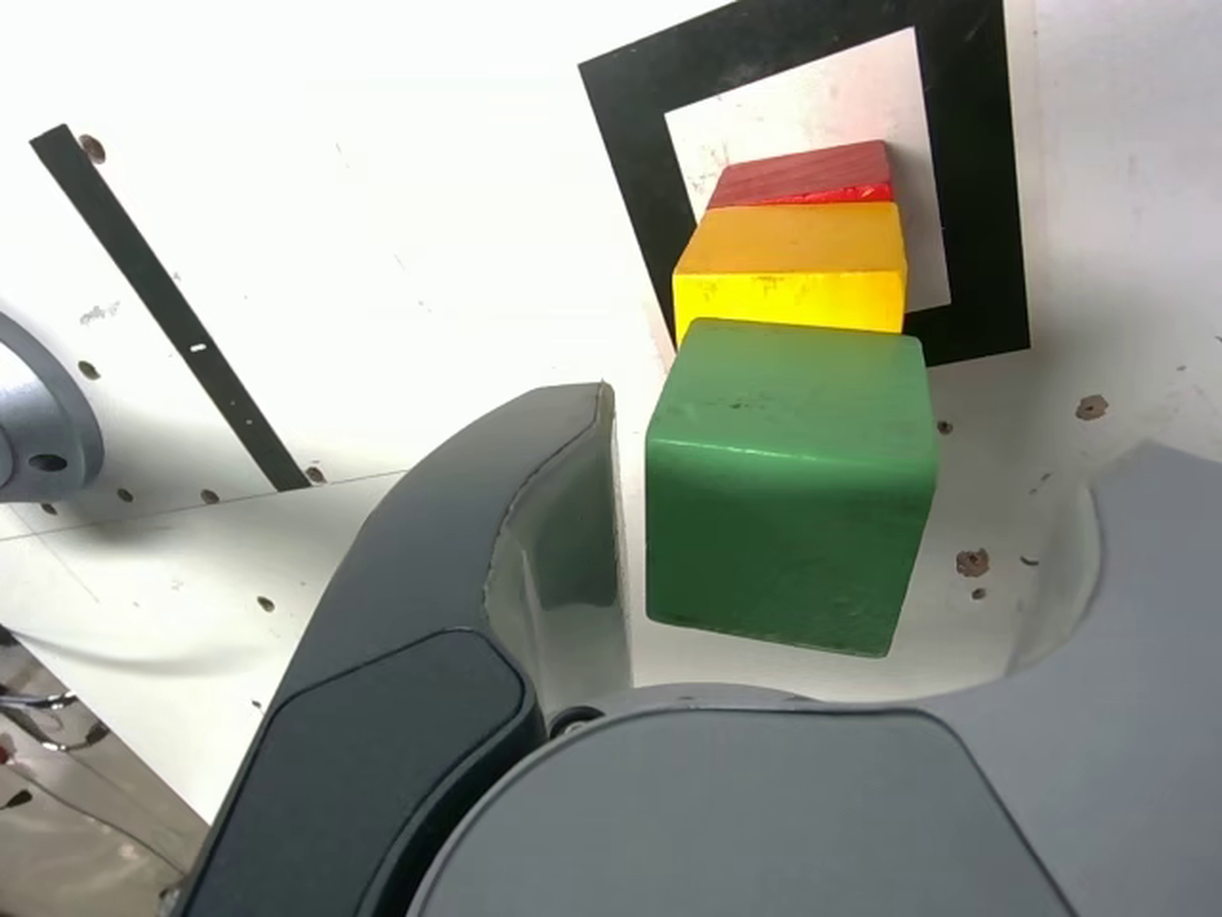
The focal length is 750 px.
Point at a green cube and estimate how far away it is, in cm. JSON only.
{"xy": [791, 449], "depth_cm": 10.2}
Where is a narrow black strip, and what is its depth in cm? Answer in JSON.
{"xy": [58, 148], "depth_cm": 24.8}
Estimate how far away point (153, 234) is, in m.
0.259
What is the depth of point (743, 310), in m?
0.134
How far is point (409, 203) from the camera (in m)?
0.227
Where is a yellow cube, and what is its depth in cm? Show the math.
Location: (825, 266)
Edge pixels: (675, 275), (906, 265)
Apparent size = sqrt((906 - 675)^2 + (275 - 265)^2) = 231 px
Real size: about 3.9 cm
Distance = focal length * real size / apparent size = 750 * 3.9 / 231 = 12.7 cm
